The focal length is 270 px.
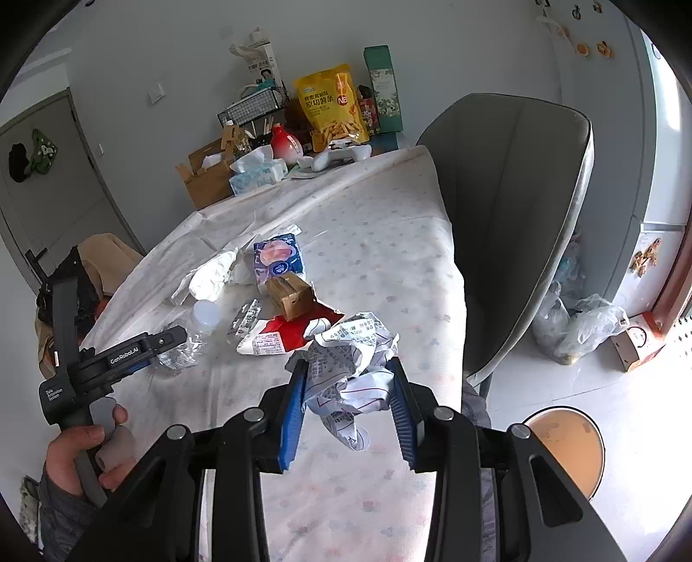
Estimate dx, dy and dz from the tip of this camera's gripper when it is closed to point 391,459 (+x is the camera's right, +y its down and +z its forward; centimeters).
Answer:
(2.7, 6.6, 1.4)

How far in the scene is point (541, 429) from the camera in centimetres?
41.0

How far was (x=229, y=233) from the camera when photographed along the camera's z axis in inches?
18.07

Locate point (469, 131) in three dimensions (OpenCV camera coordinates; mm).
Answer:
(266, -357, 446)

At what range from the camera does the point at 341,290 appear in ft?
0.882

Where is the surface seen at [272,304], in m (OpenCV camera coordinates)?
(-0.079, 0.009, 0.279)

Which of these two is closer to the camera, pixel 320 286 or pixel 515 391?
pixel 320 286

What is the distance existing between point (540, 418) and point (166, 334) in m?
0.605

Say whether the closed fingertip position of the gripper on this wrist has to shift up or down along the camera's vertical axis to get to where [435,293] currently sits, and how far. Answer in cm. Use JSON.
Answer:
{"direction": "up", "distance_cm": 3.9}

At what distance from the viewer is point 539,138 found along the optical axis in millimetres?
289

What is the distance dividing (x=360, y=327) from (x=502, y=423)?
0.881m

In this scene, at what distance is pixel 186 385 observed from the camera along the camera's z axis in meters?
0.225

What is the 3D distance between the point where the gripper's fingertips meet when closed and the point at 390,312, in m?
0.112

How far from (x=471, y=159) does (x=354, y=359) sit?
0.552m

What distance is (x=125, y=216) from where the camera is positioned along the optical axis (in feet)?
4.394

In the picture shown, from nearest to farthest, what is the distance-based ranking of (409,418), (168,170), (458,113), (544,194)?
(409,418)
(544,194)
(458,113)
(168,170)

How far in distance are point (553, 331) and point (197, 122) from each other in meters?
1.762

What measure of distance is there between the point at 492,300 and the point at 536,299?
16.3 centimetres

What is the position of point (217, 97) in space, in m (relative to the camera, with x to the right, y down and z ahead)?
(-0.571, -0.886, 0.825)

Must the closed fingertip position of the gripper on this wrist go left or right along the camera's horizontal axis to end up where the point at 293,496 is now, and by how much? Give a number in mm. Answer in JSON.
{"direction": "left", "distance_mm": 36}

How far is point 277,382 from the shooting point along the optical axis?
207 millimetres

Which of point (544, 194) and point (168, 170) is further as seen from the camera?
point (168, 170)

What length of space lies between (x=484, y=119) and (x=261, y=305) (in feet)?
1.815

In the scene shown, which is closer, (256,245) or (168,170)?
(256,245)

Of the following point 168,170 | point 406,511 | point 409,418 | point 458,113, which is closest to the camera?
point 409,418

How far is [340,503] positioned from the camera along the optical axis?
0.128 m

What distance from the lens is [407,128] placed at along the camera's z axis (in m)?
0.859
